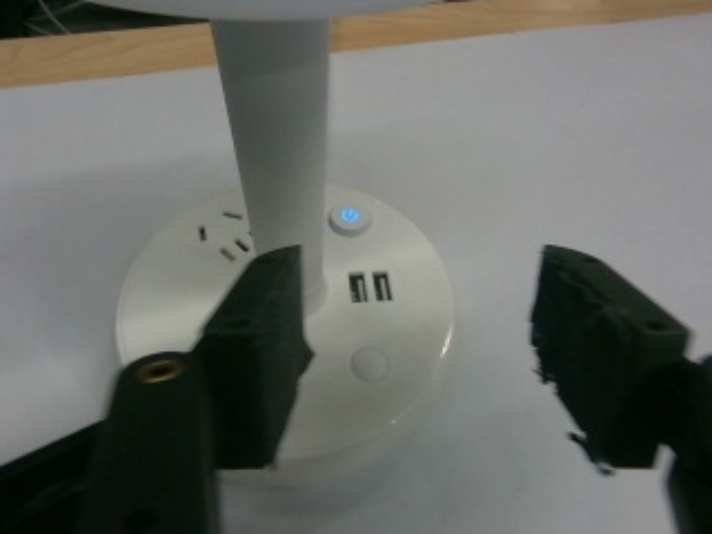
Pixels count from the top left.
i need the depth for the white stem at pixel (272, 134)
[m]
0.107 meters.
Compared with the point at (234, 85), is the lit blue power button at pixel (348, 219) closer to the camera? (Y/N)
N.
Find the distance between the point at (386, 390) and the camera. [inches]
5.8 inches.
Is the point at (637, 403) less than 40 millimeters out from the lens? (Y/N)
N.
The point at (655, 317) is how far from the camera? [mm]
73 millimeters.
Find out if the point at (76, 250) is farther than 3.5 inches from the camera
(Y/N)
Y.
